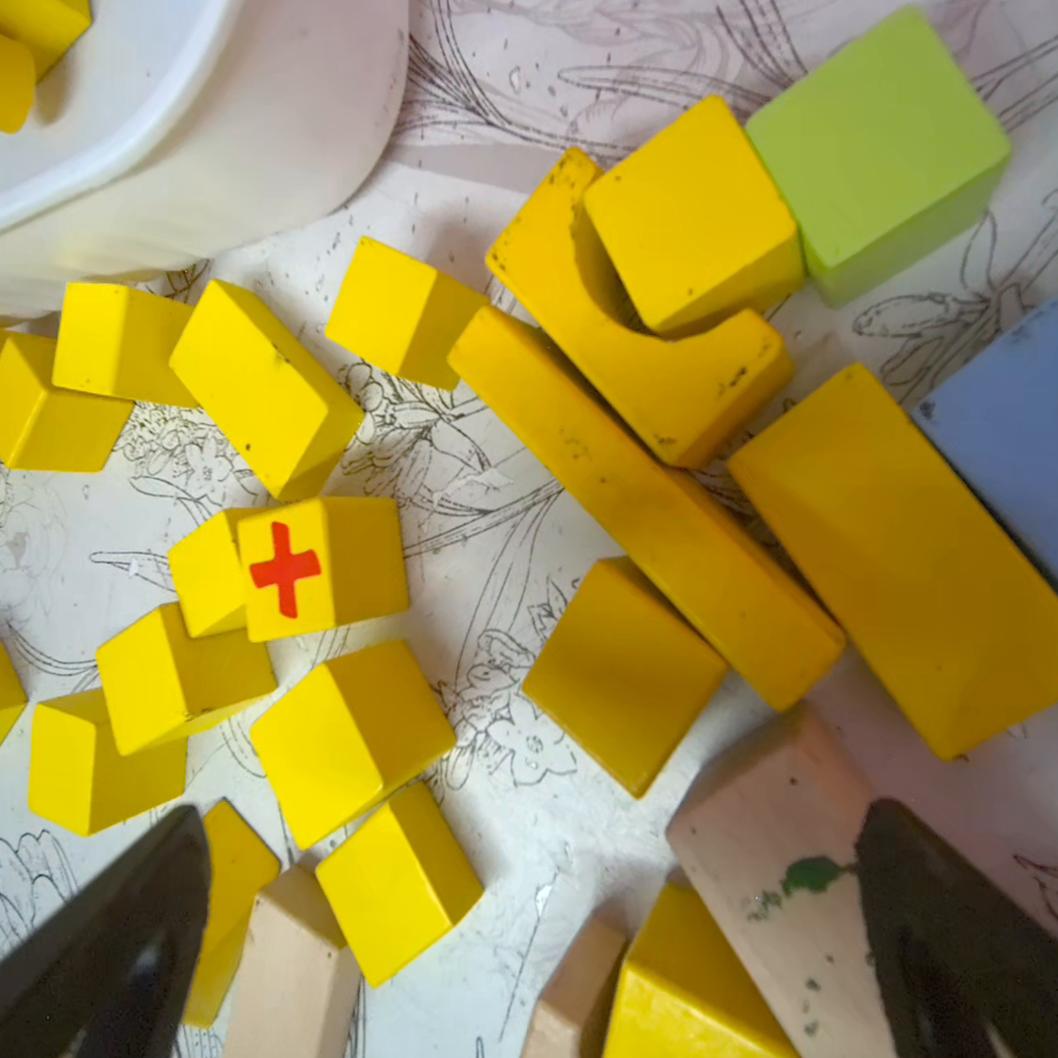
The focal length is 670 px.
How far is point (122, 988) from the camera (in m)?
0.078
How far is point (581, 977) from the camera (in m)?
0.134
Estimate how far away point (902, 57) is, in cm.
10.8
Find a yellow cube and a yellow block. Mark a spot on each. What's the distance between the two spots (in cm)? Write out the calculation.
Yellow cube: at (399, 882), depth ≈ 15.8 cm
Yellow block: at (959, 622), depth ≈ 11.3 cm
Gap in the image plane ≈ 12.4 cm
Depth gap = 15.8 − 11.3 = 4.5 cm
Straight-line distance = √(gap in the image plane² + depth gap²) = √(12.4² + 4.5²) = 13.2 cm
